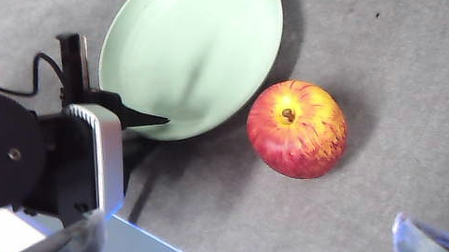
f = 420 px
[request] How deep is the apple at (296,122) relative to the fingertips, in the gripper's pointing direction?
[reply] 0.17 m.
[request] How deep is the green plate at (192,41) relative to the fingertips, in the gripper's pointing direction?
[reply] 0.33 m.
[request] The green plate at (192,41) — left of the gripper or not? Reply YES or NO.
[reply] YES.
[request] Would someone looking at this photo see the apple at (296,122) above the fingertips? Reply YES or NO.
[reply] YES.
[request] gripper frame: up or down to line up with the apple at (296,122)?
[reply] Down.
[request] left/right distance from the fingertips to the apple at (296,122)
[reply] Right 0.03 m.
